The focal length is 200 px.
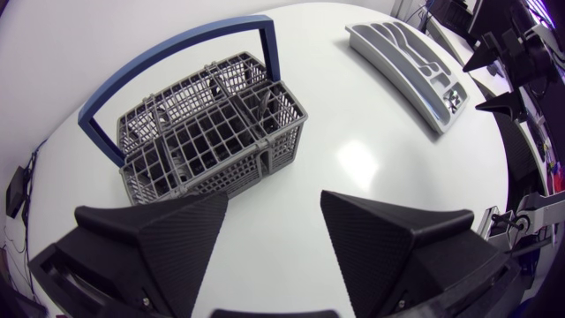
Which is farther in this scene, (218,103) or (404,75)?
(404,75)

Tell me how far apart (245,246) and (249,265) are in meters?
0.028

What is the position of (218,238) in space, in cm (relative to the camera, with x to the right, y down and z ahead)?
(-8.1, 13.7, 26.1)

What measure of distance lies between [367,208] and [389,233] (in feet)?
0.055

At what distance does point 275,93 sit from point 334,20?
0.505m

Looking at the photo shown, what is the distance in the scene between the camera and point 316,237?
0.263m

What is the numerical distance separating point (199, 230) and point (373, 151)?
1.081 feet

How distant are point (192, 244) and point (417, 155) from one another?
0.405m

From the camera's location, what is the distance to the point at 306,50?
0.458 metres

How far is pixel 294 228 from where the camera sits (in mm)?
270

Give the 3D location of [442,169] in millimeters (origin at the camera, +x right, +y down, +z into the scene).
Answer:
(353, 52, 306)

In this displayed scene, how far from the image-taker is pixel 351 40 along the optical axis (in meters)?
0.450

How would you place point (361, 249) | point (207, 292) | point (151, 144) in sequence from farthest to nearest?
point (207, 292), point (151, 144), point (361, 249)

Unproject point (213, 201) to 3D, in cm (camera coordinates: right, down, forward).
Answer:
(-2.9, 2.7, 8.8)

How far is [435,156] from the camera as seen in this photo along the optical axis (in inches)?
12.61

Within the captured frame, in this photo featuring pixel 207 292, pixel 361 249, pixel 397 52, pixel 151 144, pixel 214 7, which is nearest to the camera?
pixel 361 249

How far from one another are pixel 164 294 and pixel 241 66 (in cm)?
26.3

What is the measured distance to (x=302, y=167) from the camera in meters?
0.315

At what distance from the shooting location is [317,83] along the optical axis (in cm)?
40.2

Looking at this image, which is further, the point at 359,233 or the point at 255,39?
the point at 255,39

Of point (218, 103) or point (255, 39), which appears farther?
point (255, 39)

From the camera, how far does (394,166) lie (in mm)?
313

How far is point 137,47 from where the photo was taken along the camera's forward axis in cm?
43.3
